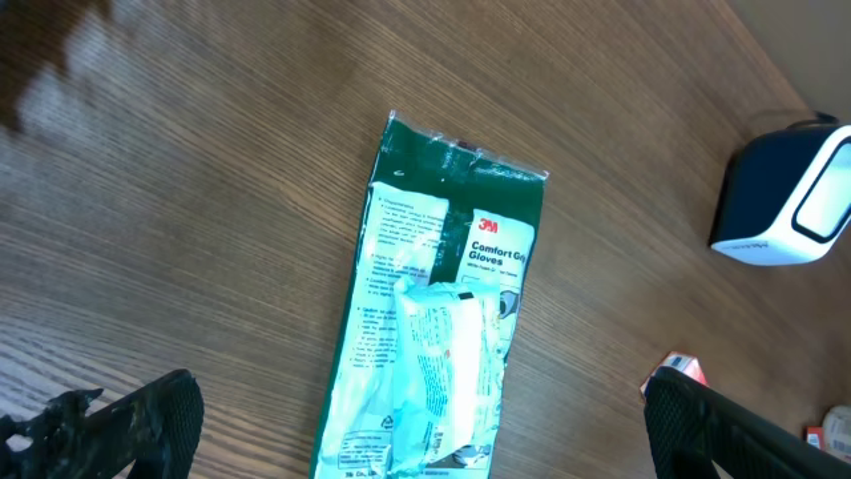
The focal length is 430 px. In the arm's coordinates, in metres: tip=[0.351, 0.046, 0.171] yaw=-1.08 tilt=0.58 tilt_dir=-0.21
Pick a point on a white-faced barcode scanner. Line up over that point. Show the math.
White-faced barcode scanner: pixel (785, 205)
Where the gripper would land: (304, 288)
Gap right in the image ≈ 0.378 m
Gap up in the image ≈ 0.060 m
Image right, in the arm's axes = (cos(yaw), sin(yaw)) = (cos(-1.08), sin(-1.08)) = (0.471, -0.882)
Image up, in the arm's axes = (-sin(yaw), cos(yaw)) = (0.882, 0.471)
Move = gap right * image right + gap up * image up = 0.378 * (0.471, -0.882) + 0.060 * (0.882, 0.471) = (0.231, -0.305) m
New position = tip + move = (0.351, 0.046) + (0.231, -0.305) = (0.582, -0.259) m
Distance to move = sqrt(0.231^2 + (-0.305)^2) = 0.383 m
Already lined up (within 0.02 m)? 0.383 >= 0.02, so no
